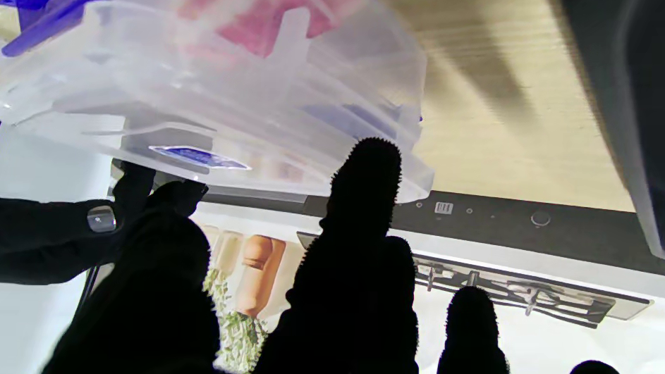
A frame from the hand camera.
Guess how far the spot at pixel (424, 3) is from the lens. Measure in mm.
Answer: 162
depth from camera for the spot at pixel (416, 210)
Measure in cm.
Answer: 57.7
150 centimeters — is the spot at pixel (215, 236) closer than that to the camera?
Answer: yep
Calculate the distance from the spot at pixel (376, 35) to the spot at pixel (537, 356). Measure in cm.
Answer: 44.9
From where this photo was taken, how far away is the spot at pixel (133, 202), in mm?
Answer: 261
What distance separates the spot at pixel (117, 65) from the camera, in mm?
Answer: 99
